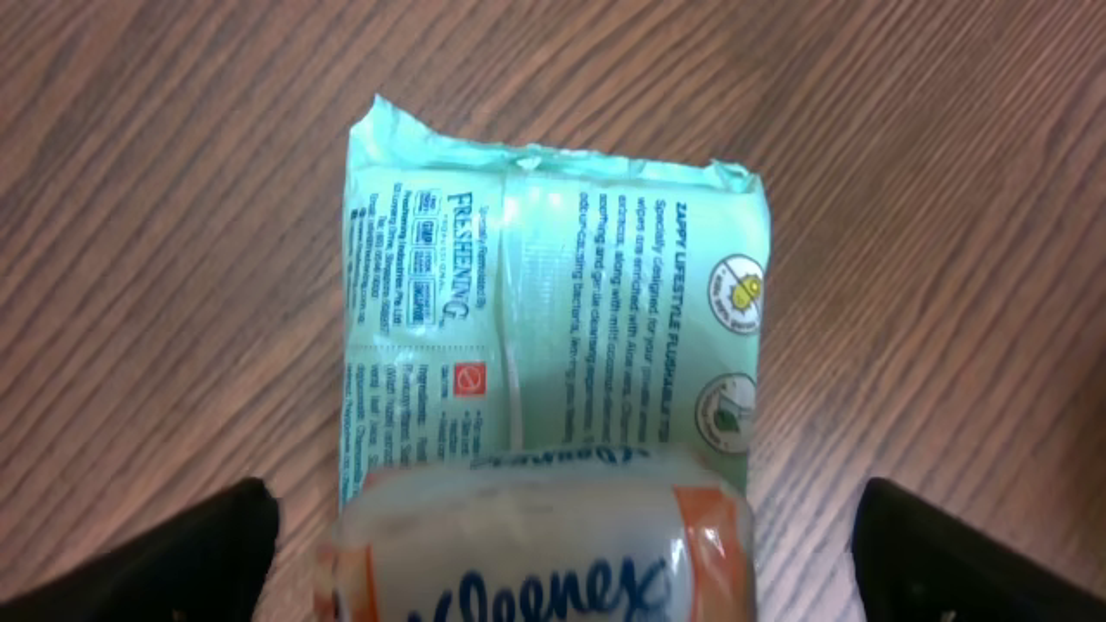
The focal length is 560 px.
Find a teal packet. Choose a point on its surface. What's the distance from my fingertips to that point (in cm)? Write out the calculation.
Where the fingertips would meet: pixel (549, 511), depth ≈ 9.5 cm
Teal packet: pixel (555, 266), depth ≈ 8.7 cm
Forward = object depth - fingertip depth = 8.7 - 9.5 = -0.8 cm
Right of the fingertips ≈ 0.1 cm
Down from the fingertips ≈ -4.1 cm
Distance = √(forward² + right² + down²) = √((-0.8)² + 0.1² + (-4.1)²) = 4.2 cm
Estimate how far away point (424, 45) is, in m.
0.199
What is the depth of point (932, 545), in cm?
7.1
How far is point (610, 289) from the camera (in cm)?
8.8
